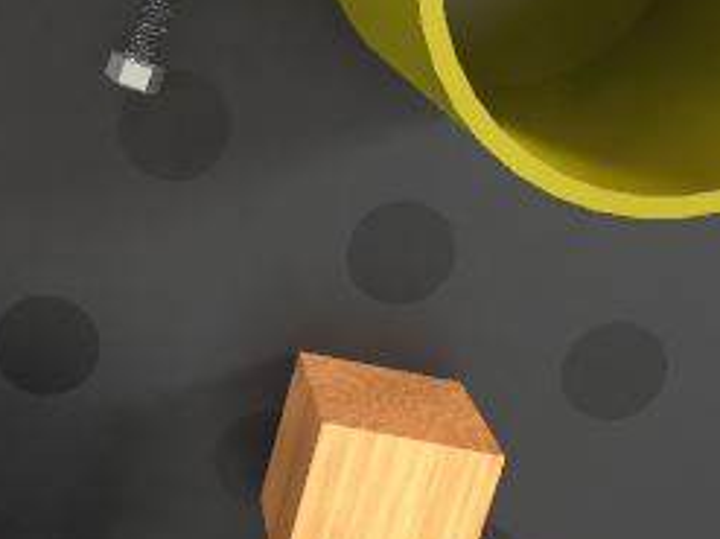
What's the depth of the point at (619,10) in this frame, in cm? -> Maybe 26.0cm.
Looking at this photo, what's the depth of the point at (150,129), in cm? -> That's 25.6cm.
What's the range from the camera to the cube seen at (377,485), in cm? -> Close to 24.9cm.
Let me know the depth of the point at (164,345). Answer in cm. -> Approximately 27.1cm.
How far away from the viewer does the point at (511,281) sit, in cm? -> 27.9cm or so.
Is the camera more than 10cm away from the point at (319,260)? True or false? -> true
